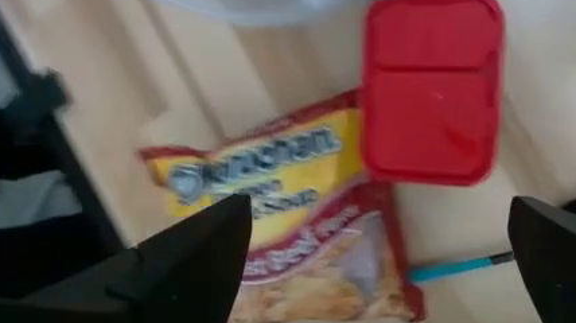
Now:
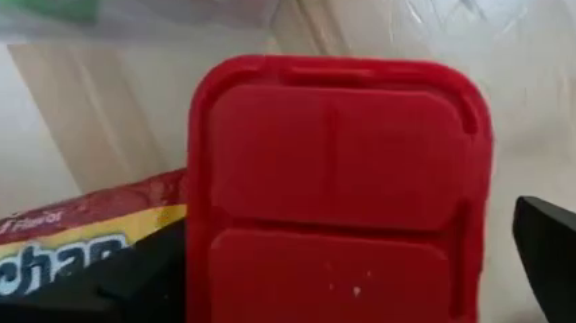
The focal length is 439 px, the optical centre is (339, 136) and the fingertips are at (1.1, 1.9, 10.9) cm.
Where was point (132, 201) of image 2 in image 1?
[330, 109]
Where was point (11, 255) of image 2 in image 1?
[266, 142]
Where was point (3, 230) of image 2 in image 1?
[257, 132]
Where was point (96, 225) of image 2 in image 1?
[311, 123]
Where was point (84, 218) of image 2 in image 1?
[303, 120]
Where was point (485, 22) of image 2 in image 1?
out of view
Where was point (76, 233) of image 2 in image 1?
[300, 128]
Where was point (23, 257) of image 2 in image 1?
[274, 143]
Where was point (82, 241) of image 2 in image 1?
[305, 132]
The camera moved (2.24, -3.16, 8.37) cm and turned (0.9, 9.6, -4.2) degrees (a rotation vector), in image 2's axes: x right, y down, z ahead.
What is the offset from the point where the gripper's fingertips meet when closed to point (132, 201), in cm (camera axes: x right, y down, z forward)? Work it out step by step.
Match in image 1: (330, 109)
Lens distortion: small
With the camera's turn undone = (330, 109) rotated by (-0.9, -9.6, 4.2) degrees = (257, 112)
Disparity in x = 257 − 132 = 125 px
Pixels from centre = 257 − 339 = -82 px
Depth = (focal length × move right − pixels from centre × move ahead) / disparity = (439 × 2.24 − (-82) × 8.37) / 125 = (983.36 − (-686.34)) / 125 = 1669.7 / 125 = 13.4 cm
Right of the camera = (x − centre x) × depth / focal length = (132 − 339) × 13.4 / 439 = -6.3 cm
Down from the camera = (y − centre y) × depth / focal length = (201 − 136) × 13.4 / 439 = 2.0 cm
Offset = (right, down, depth) − fingertips = (-6.3, 2.0, 13.4) − (1.1, 1.9, 10.9) = (-7.4, 0.1, 2.5) cm
Would the fingertips close on that exact spot? no
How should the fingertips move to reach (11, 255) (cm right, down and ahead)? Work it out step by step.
Match in image 1: (266, 142)
Lens distortion: small
With the camera's turn undone = (266, 142) rotated by (-0.9, -9.6, 4.2) degrees = (187, 141)
Disparity in x = 187 − 11 = 176 px
Pixels from centre = 187 − 339 = -152 px
Depth = (focal length × move right − pixels from centre × move ahead) / disparity = (439 × 2.24 − (-152) × 8.37) / 176 = (983.36 − (-1272.24)) / 176 = 2255.6 / 176 = 12.8 cm
Right of the camera = (x − centre x) × depth / focal length = (11 − 339) × 12.8 / 439 = -9.6 cm
Down from the camera = (y − centre y) × depth / focal length = (255 − 136) × 12.8 / 439 = 3.5 cm
Offset = (right, down, depth) − fingertips = (-9.6, 3.5, 12.8) − (1.1, 1.9, 10.9) = (-10.7, 1.6, 1.9) cm
Would the fingertips close on that exact spot? no
